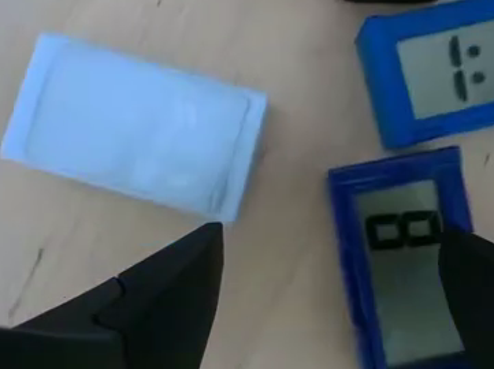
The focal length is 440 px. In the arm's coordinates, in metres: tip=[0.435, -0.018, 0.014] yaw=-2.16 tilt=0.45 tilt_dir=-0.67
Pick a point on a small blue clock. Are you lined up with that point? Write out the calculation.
Small blue clock: pixel (401, 274)
Going straight down, the gripper lands at: (322, 238)
Offset right in the image ≈ 0.019 m
Offset up in the image ≈ -0.008 m
Image right, in the arm's axes = (cos(yaw), sin(yaw)) = (cos(-2.16), sin(-2.16)) = (-0.556, -0.831)
Image up, in the arm's axes = (-sin(yaw), cos(yaw)) = (0.831, -0.556)
Move = offset right · image right + offset up · image up = 0.019 · (-0.556, -0.831) + (-0.008) · (0.831, -0.556) = (-0.017, -0.011) m
Target = tip + move = (0.435, -0.018) + (-0.017, -0.011) = (0.418, -0.029) m
Distance to move = √((-0.017)² + (-0.011)²) = 0.02025 m
Lined up (within 0.02 m)? 0.02025 ≥ 0.02, so no
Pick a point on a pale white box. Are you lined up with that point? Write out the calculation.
Pale white box: pixel (132, 142)
Going straight down, the gripper lands at: (322, 238)
Offset right in the image ≈ -0.049 m
Offset up in the image ≈ 0.025 m
Image right, in the arm's axes = (cos(yaw), sin(yaw)) = (cos(-2.16), sin(-2.16)) = (-0.556, -0.831)
Image up, in the arm's axes = (-sin(yaw), cos(yaw)) = (0.831, -0.556)
Move = offset right · image right + offset up · image up = -0.049 · (-0.556, -0.831) + 0.025 · (0.831, -0.556) = (0.048, 0.027) m
Target = tip + move = (0.435, -0.018) + (0.048, 0.027) = (0.483, 0.009) m
Distance to move = √(0.048² + 0.027²) = 0.055 m
Lined up (within 0.02 m)? 0.055 ≥ 0.02, so no
